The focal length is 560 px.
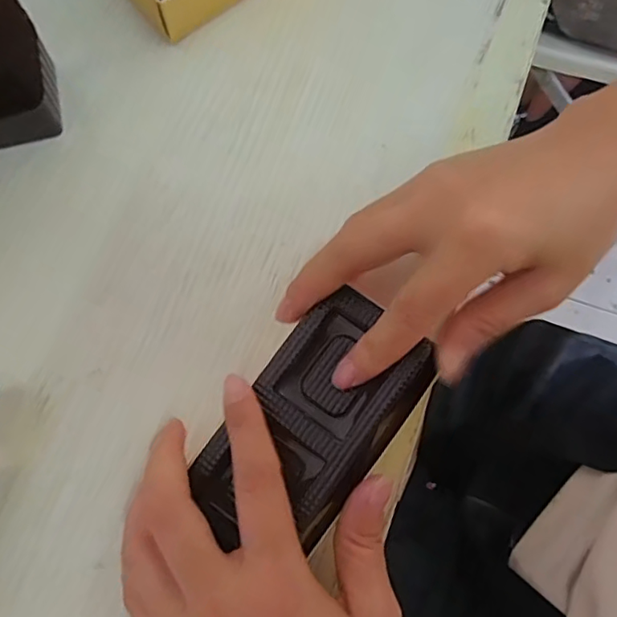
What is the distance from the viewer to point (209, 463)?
0.22 metres

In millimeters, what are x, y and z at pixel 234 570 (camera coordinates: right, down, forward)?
(-24, 87, 187)

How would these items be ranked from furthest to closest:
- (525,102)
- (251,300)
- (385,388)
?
(525,102)
(251,300)
(385,388)

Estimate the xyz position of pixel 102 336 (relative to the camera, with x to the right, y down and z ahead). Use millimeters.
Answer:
(-98, 13, 267)

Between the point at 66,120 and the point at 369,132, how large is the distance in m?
0.16

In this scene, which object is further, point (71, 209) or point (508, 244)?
point (71, 209)

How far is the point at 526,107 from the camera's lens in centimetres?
103.4

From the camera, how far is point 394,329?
20.2 cm

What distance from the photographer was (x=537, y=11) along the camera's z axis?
0.31m

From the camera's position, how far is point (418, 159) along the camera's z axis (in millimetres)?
285

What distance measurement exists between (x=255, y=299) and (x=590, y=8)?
1.906 feet

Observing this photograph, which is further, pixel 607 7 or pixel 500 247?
pixel 607 7

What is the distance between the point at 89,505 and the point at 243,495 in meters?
0.09

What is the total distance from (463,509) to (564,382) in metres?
0.12

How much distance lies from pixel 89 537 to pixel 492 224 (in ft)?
0.67

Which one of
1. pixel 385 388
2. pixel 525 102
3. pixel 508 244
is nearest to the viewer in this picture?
pixel 508 244

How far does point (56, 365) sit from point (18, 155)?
0.372ft

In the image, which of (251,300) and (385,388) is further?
(251,300)

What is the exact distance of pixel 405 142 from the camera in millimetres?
288

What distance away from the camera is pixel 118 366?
0.858 ft

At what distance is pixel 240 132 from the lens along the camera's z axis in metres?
0.29

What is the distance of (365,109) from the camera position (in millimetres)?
291

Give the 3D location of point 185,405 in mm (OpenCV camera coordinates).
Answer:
(-55, 43, 251)
